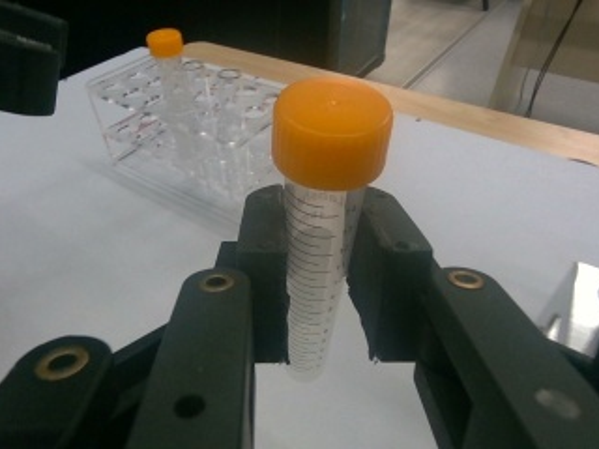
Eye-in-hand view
Which of the spot at 455,320 and the spot at 336,375 is at the greater distance from the camera?
=> the spot at 336,375
From where this photo was taken, how far away is the spot at 444,294?
=> about 0.069 m
For the spot at 100,246 and the spot at 302,343, whose distance to the camera is larger?
=> the spot at 100,246
How far is the spot at 369,421 from me, looking through this camera?
=> about 0.199 m
Would you say the spot at 70,210 lies more than 0.4 m from where the camera is?
=> nope
How distant is the spot at 302,343 from the spot at 369,421?
=> about 0.111 m
what's the real distance the spot at 100,246 to the spot at 336,375
=> about 0.186 m
